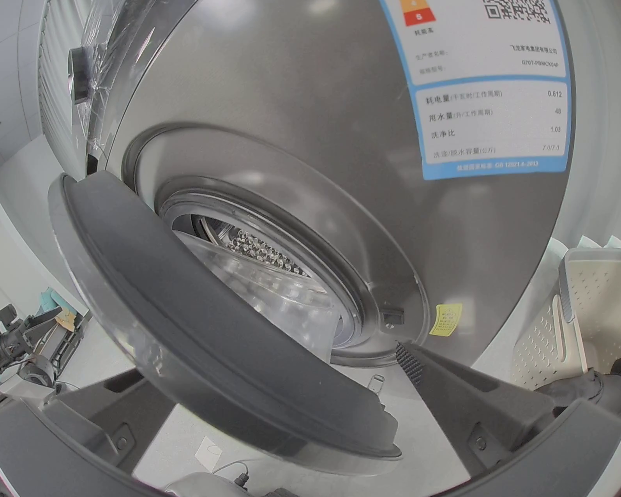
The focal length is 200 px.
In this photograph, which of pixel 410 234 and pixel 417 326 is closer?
pixel 410 234

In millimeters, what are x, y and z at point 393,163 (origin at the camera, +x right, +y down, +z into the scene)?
(35, -36, 79)

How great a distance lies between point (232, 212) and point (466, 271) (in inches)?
6.67

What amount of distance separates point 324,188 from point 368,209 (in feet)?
0.08

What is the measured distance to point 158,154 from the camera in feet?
0.45

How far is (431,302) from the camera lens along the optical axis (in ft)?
0.44

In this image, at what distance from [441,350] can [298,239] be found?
18.5 cm

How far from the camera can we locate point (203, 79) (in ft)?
0.25

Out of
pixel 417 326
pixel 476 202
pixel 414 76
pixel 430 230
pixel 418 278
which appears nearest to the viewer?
pixel 414 76

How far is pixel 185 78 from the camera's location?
7.6 centimetres

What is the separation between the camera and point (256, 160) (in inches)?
4.28

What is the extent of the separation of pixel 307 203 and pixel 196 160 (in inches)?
3.58

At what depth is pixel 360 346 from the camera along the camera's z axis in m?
0.26

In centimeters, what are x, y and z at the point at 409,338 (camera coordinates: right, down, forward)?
(10.1, 9.1, 18.8)

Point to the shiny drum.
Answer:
[257, 249]

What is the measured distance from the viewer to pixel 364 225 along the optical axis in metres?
0.11

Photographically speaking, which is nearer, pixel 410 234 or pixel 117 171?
pixel 410 234

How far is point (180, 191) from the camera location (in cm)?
17.2
